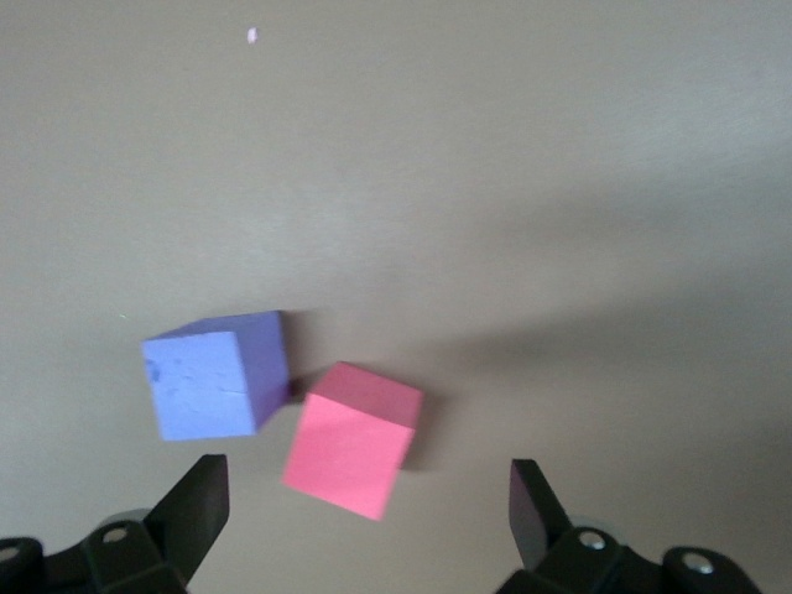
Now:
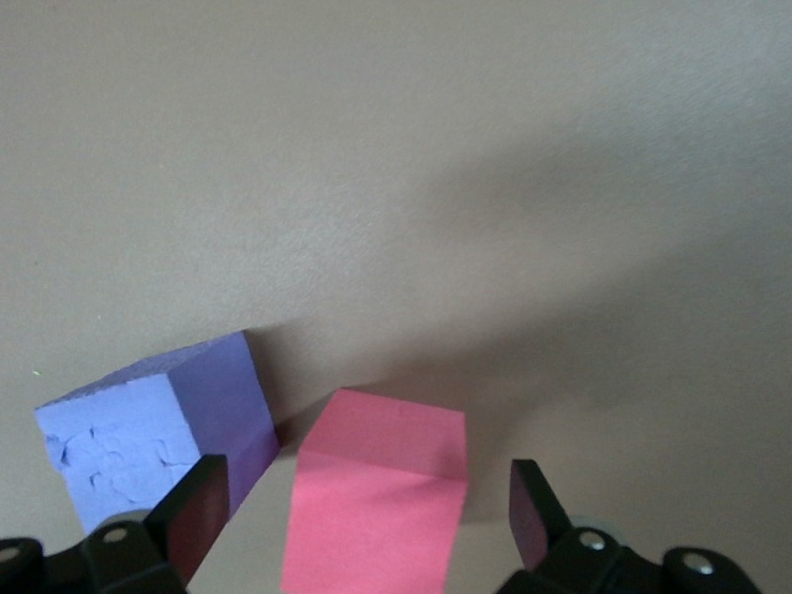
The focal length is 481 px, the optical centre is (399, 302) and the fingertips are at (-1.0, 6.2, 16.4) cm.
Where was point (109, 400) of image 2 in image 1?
[193, 343]
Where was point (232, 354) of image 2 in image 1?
[270, 325]
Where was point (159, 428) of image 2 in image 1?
[221, 366]
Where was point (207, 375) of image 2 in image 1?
[256, 337]
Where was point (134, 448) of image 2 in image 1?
[203, 376]
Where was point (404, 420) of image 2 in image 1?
[379, 388]
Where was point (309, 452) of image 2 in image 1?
[315, 395]
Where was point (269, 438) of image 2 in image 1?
[285, 387]
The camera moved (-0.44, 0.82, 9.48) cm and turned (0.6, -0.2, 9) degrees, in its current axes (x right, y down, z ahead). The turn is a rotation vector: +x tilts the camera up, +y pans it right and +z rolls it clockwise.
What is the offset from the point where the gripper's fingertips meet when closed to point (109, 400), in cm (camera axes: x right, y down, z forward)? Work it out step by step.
In image 1: (193, 343)
Lens distortion: small
Without the rotation = (193, 343) rotated by (-0.6, 0.2, -9) degrees = (204, 380)
Parallax in x = 204 - 109 = 95 px
Pixels from centre = 204 - 399 = -195 px
Depth = (focal length * move right - pixels from centre * move ahead) / parallax = (481 * (-0.44) - (-195) * 9.48) / 95 = (-211.64 - (-1848.6)) / 95 = 1636.96 / 95 = 17.2 cm
Right of the camera ~ -10.5 cm
Down from the camera ~ 3.6 cm
From the fingertips = (right, down, depth) - fingertips = (-10.5, 3.6, 17.2) - (-1.0, 6.2, 16.4) = (-9.5, -2.6, 0.8) cm
Between the fingers? no
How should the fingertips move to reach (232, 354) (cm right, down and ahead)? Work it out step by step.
In image 1: (270, 325)
Lens distortion: small
Without the rotation = (270, 325) rotated by (-0.6, 0.2, -9) degrees = (277, 350)
Parallax in x = 277 - 232 = 45 px
Pixels from centre = 277 - 399 = -122 px
Depth = (focal length * move right - pixels from centre * move ahead) / parallax = (481 * (-0.44) - (-122) * 9.48) / 45 = (-211.64 - (-1156.56)) / 45 = 944.92 / 45 = 21.0 cm
Right of the camera = (x - centre x) * depth / focal length = (232 - 399) * 21.0 / 481 = -7.3 cm
Down from the camera = (y - centre y) * depth / focal length = (354 - 302) * 21.0 / 481 = 2.3 cm
From the fingertips = (right, down, depth) - fingertips = (-7.3, 2.3, 21.0) - (-1.0, 6.2, 16.4) = (-6.3, -3.9, 4.6) cm
Between the fingers? no
